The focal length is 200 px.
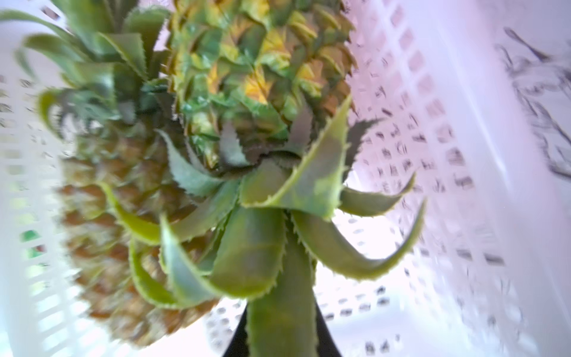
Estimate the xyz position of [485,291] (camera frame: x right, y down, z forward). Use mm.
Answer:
(98, 52, 95)

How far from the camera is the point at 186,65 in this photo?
78mm

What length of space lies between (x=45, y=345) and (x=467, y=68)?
9.68 inches

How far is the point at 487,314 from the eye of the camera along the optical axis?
0.326ft

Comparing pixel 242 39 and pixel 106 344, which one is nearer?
pixel 242 39

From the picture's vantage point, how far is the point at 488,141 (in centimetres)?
6.8

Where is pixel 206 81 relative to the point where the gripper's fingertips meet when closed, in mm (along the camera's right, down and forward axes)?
(-28, -83, -20)

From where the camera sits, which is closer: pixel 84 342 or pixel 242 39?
pixel 242 39

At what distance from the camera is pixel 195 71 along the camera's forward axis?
0.249 feet

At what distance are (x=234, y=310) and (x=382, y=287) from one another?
0.139m

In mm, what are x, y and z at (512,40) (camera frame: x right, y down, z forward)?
(172, -93, 148)

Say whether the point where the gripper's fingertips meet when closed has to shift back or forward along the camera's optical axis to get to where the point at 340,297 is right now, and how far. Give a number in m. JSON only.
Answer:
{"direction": "forward", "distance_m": 0.083}

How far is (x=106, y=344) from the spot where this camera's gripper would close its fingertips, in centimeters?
14.5

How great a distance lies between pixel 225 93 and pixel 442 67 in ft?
0.259

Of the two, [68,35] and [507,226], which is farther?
[68,35]

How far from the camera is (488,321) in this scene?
3.94 inches

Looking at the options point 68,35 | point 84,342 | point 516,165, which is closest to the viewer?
point 516,165

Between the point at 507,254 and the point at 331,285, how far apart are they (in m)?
0.127

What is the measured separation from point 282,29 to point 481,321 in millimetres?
161

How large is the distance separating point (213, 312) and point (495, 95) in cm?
24.5

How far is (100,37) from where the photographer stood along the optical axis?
0.097 m

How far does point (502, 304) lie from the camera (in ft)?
0.289

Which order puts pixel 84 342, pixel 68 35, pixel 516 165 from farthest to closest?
1. pixel 84 342
2. pixel 68 35
3. pixel 516 165

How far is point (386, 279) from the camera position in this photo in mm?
172

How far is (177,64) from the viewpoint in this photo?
81mm

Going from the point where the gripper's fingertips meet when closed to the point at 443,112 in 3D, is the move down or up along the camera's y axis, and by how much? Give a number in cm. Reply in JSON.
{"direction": "up", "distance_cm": 7.3}

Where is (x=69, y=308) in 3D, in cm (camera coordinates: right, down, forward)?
(-13.9, 8.2, 13.2)
